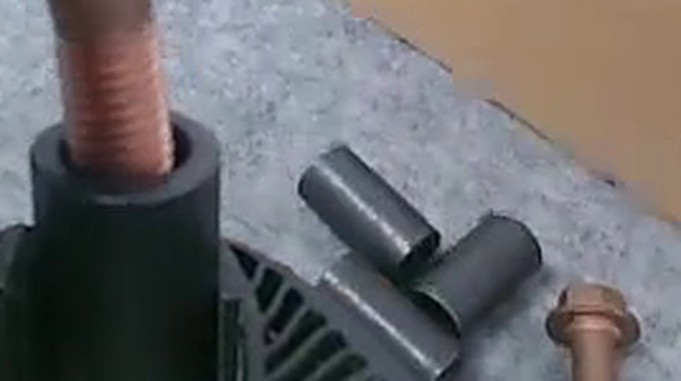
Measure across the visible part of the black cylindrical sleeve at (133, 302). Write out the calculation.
Real span ≈ 2.0 cm
Edges: (36, 302), (219, 302)
Apparent span = 219 - 36 = 183 px
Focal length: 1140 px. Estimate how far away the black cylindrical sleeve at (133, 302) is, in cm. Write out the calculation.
Depth = focal length · real span / apparent span = 1140 · 2.0 / 183 = 12.5 cm
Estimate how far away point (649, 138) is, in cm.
29.6
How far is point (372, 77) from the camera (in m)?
0.333
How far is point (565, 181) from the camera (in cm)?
31.1
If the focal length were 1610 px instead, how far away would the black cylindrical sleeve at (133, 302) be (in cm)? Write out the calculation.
Depth = focal length · real span / apparent span = 1610 · 2.0 / 183 = 17.6 cm
